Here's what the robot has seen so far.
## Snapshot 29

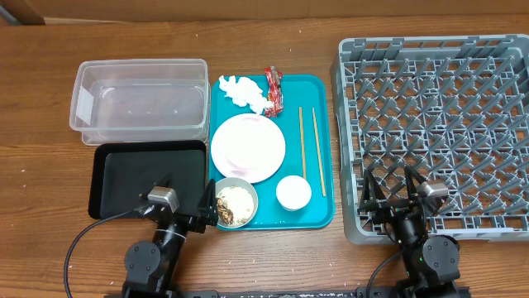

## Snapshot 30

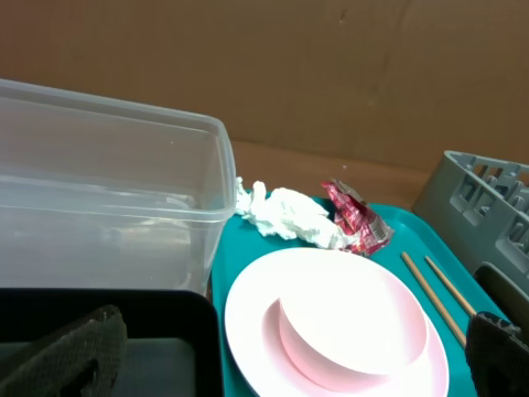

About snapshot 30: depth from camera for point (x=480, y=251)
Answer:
roughly 418 millimetres
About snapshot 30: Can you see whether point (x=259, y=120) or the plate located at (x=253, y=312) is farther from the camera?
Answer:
point (x=259, y=120)
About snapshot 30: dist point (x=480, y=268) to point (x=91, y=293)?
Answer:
roughly 413 millimetres
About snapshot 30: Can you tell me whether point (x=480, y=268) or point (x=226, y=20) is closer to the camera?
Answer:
point (x=480, y=268)
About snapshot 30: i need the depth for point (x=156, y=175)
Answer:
roughly 407 millimetres
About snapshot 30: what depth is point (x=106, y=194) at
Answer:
roughly 397 millimetres
